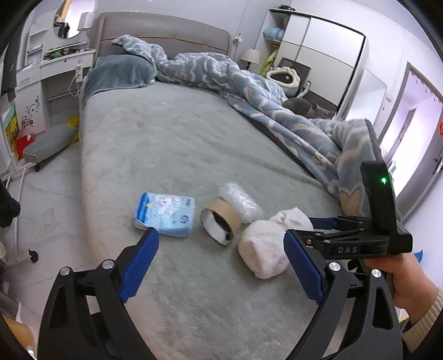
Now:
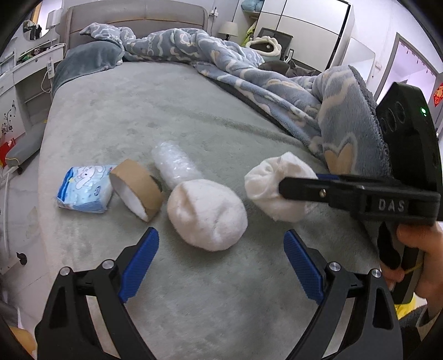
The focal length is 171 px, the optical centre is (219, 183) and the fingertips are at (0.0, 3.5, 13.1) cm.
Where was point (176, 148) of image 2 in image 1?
[242, 189]
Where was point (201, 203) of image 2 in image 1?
[269, 237]
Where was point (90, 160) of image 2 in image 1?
[158, 187]
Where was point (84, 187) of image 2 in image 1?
[165, 213]
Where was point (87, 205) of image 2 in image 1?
[174, 230]
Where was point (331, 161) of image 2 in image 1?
[344, 201]
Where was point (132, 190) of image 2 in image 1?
[225, 223]
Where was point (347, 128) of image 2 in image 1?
[358, 178]
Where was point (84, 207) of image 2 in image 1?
[170, 231]
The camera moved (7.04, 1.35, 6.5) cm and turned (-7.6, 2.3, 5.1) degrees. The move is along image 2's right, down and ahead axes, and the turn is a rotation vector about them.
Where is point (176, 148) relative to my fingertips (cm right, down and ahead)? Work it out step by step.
In image 1: (242, 189)
Lens distortion: small
Corrected for the turn = (242, 189) rotated by (7.6, -2.3, -5.1) degrees = (235, 165)
Parallax in x = 235 - 176 = 59 px
Pixels from centre = 235 - 219 = 16 px
Depth = (focal length × move right - pixels from centre × move ahead) / parallax = (171 × 7.04 - 16 × 6.5) / 59 = (1203.84 - 104) / 59 = 1099.84 / 59 = 18.6 cm
Right of the camera ≈ -4.9 cm
Down from the camera ≈ -4.0 cm
From the fingertips = (right, down, depth) - fingertips = (-4.9, -4.0, 18.6) - (0.0, 3.5, 13.1) = (-4.9, -7.5, 5.5) cm
Would the fingertips close on that exact spot? no
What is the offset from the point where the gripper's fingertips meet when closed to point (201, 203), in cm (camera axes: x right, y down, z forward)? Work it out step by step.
In image 1: (269, 237)
Lens distortion: too large to triangulate
Depth by eye ≈ 12.0 cm
Right of the camera = (x - centre x) × depth / focal length = (201 - 219) × 12.0 / 171 = -1.3 cm
Down from the camera = (y - centre y) × depth / focal length = (203 - 183) × 12.0 / 171 = 1.4 cm
From the fingertips = (right, down, depth) - fingertips = (-1.3, 1.4, 12.0) - (0.0, 3.5, 13.1) = (-1.3, -2.1, -1.1) cm
Would the fingertips close on that exact spot? no
